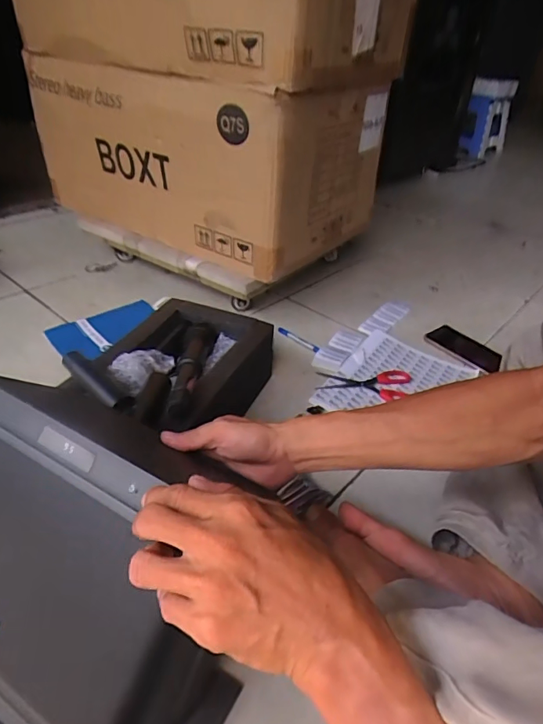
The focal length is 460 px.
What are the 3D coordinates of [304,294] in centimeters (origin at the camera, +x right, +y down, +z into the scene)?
(7.4, -15.3, 104.1)

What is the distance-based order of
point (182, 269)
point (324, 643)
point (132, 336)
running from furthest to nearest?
point (182, 269) > point (132, 336) > point (324, 643)

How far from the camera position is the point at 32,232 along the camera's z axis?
1201mm

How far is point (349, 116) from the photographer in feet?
2.78

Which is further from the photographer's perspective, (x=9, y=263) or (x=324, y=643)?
(x=9, y=263)

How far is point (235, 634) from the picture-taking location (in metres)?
0.23

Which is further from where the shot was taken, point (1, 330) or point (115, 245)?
point (115, 245)

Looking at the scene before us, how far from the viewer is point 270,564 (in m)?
0.24

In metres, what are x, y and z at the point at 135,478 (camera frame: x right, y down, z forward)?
(-0.093, 0.080, 0.316)

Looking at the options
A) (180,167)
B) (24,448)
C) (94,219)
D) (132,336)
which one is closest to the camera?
(24,448)

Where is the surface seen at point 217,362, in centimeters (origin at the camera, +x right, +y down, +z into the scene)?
(-7.6, 0.1, 65.5)

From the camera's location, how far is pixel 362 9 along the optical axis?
2.403ft

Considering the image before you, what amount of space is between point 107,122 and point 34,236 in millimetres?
477

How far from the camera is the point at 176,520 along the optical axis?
0.25m

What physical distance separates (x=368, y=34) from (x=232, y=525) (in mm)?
879

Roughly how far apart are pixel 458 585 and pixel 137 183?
2.756ft

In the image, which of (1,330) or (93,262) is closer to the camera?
(1,330)

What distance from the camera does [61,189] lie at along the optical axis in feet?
3.34

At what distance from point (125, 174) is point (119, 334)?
1.059 ft

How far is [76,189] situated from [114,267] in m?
0.18

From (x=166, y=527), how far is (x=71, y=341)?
67.1 cm

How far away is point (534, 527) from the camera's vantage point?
0.46m

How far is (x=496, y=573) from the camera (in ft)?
1.49
